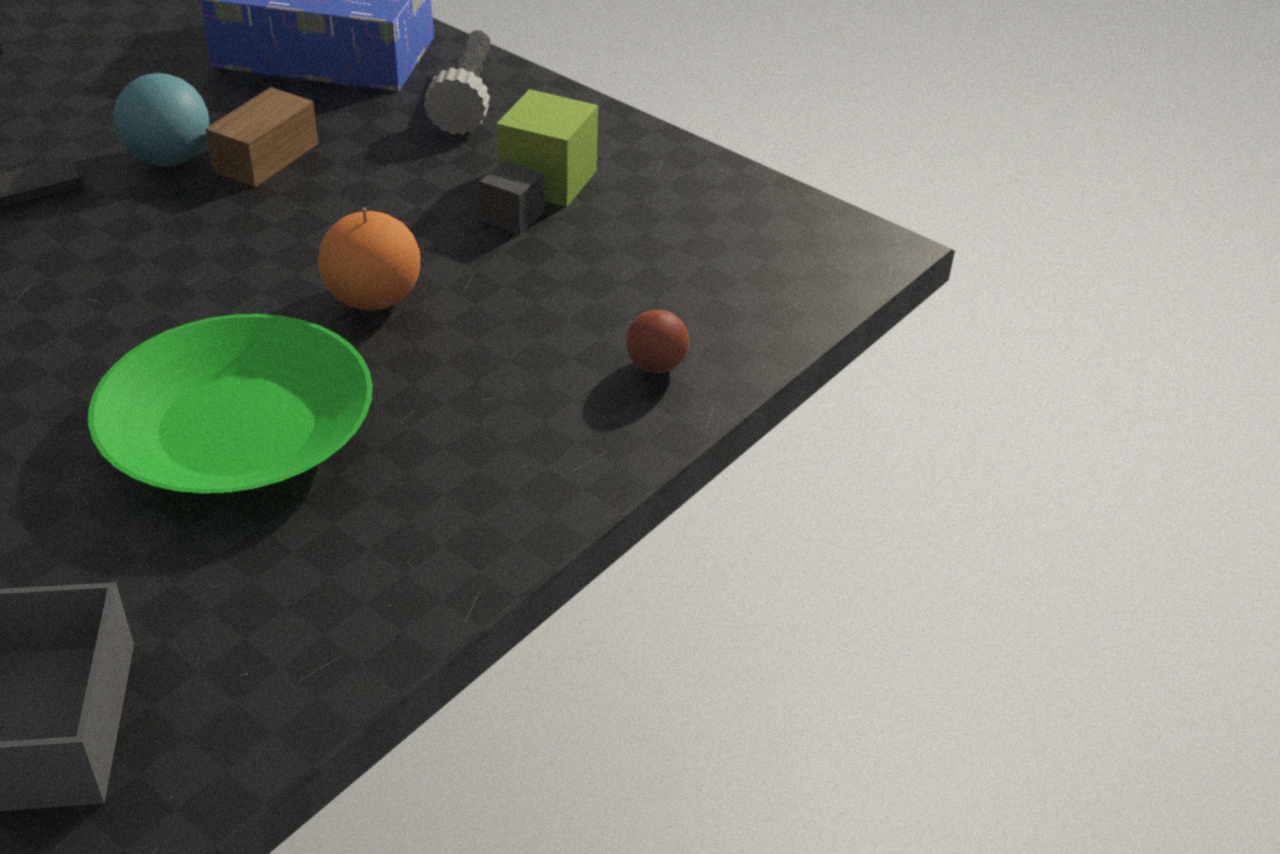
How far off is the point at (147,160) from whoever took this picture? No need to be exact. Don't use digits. forty-two inches
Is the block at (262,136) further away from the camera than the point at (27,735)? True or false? true
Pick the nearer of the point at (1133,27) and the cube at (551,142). the cube at (551,142)
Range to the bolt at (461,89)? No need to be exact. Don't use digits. forty-four inches
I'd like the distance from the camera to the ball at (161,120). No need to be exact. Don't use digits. forty-one inches
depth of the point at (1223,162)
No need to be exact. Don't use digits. one hundred two inches
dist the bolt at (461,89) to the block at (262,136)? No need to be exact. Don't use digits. six inches
